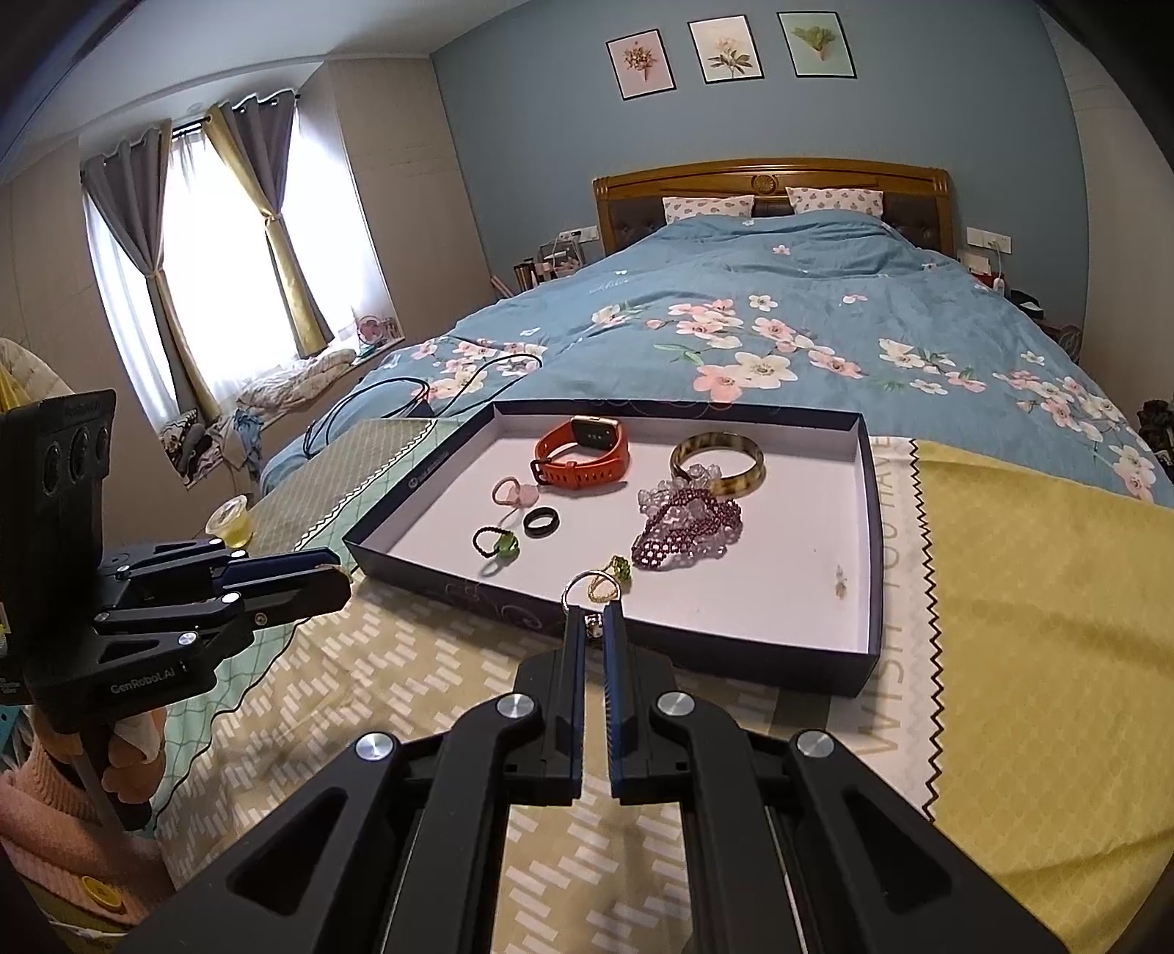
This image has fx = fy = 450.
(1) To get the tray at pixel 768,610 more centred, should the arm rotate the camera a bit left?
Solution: no
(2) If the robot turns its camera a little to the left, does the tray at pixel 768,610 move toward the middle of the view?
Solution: no
